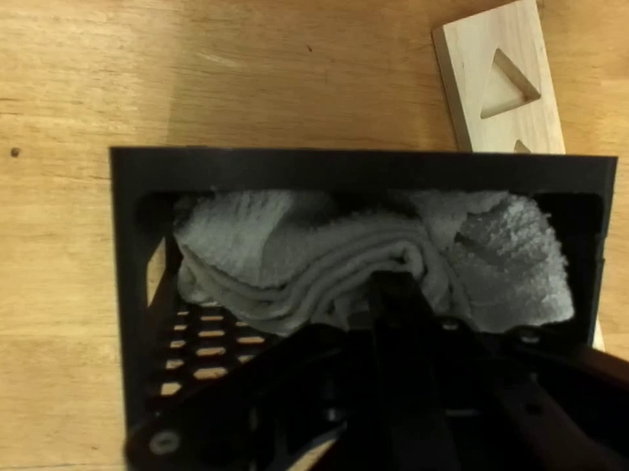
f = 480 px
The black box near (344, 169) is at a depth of 11.6 cm.
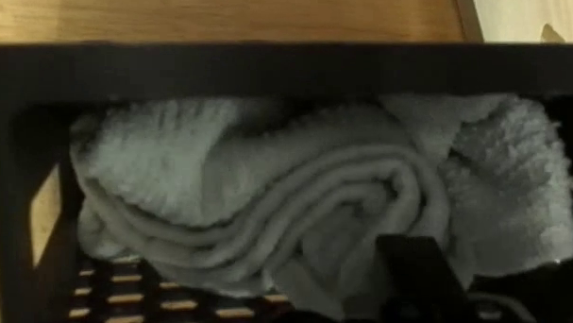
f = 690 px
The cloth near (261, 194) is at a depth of 18.6 cm.
